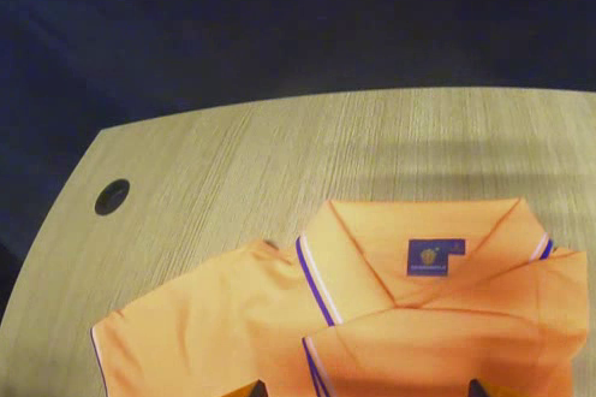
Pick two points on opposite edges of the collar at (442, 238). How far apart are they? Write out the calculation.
Real size ≈ 17.7 cm
Opposite edges: (302, 269), (535, 219)
Size in pixels = √((535 − 302)² + (269 − 219)²) = 238 px
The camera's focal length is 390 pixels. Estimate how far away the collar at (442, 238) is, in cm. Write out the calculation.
Depth = focal length × real size / size in pixels = 390 × 17.7 / 238 = 29.0 cm
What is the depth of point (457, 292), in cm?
25.1
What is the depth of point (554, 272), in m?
0.242
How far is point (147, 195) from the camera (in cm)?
35.6
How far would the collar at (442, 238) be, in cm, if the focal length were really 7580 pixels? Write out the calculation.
Depth = focal length × real size / size in pixels = 7580 × 17.7 / 238 = 563.7 cm
